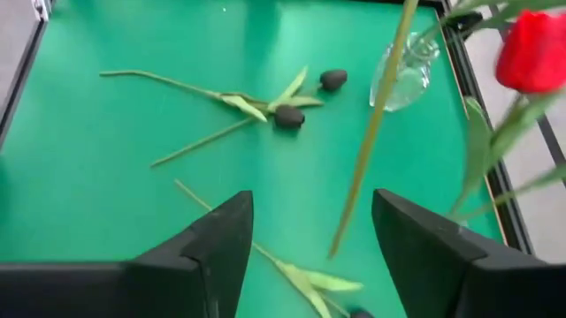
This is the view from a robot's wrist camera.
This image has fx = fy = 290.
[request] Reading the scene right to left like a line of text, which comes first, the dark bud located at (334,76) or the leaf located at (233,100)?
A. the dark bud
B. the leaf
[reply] A
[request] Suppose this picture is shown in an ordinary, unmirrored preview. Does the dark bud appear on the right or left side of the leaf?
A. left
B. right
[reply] B
